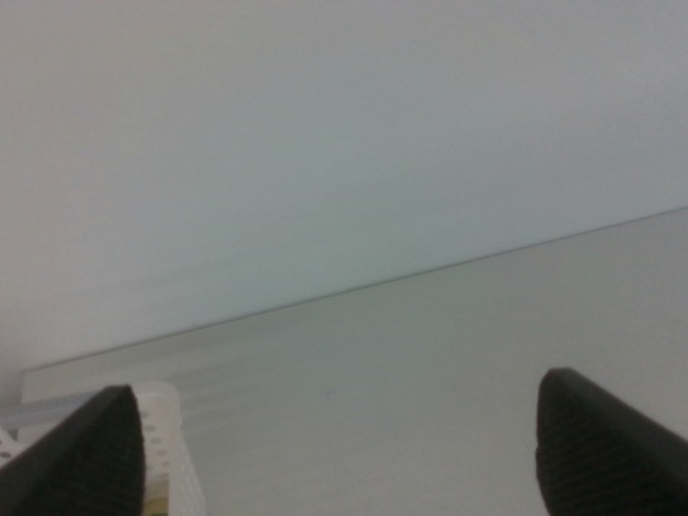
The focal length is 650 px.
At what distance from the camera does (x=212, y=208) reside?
589 millimetres

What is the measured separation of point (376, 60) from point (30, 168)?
0.968 feet

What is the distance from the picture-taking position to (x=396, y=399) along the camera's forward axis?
0.615 metres

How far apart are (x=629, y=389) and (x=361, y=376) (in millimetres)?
242

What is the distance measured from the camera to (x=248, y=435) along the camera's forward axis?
0.606 m

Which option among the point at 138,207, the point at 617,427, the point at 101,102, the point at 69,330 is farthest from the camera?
the point at 69,330

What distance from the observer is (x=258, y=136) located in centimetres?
55.3

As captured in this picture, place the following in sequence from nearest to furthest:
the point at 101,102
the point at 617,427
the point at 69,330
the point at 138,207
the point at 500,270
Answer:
the point at 617,427
the point at 101,102
the point at 138,207
the point at 69,330
the point at 500,270

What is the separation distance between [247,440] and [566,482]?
526 millimetres

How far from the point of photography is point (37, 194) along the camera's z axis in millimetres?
541

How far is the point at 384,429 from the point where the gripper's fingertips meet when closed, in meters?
0.491

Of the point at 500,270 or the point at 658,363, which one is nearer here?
the point at 658,363

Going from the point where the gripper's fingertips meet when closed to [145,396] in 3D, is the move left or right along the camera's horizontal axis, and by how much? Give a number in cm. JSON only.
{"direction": "left", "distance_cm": 14.4}

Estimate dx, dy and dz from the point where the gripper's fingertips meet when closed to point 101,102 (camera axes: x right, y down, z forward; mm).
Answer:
(-190, -153, 384)

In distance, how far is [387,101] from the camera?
1.836 ft

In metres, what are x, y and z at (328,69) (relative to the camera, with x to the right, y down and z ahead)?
(-0.012, -0.154, 0.529)

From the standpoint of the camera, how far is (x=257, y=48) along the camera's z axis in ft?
1.656

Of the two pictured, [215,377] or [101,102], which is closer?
[101,102]

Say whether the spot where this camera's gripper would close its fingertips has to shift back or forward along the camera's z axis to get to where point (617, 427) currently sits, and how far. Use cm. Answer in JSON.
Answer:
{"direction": "back", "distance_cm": 2.6}

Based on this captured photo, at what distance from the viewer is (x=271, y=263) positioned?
0.650 m

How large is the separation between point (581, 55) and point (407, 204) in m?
0.201

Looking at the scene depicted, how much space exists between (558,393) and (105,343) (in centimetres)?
63.4

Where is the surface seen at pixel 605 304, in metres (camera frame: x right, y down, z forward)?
(0.263, 0.047, 0.664)

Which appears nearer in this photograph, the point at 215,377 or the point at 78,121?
the point at 78,121

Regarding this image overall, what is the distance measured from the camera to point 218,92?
521 millimetres

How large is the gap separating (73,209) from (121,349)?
19.7 centimetres

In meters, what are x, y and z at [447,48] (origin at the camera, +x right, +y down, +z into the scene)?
(0.086, -0.174, 0.541)
